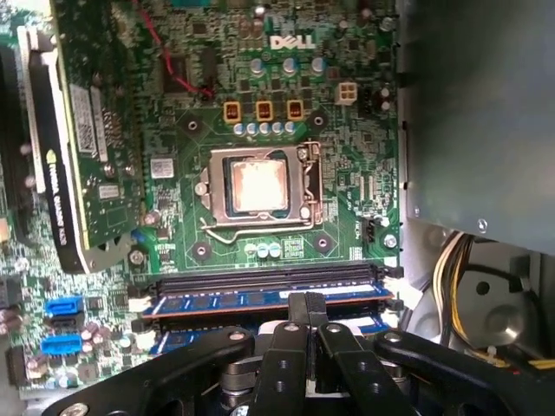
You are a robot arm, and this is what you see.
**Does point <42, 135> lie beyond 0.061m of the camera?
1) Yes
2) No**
1) Yes

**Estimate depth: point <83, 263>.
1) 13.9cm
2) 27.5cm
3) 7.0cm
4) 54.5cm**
1) 13.9cm

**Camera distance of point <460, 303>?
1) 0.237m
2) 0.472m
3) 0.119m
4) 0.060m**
1) 0.237m

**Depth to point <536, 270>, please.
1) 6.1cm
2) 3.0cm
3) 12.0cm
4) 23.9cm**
4) 23.9cm

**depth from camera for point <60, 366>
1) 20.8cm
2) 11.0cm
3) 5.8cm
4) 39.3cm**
1) 20.8cm

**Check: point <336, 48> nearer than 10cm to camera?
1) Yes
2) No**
2) No

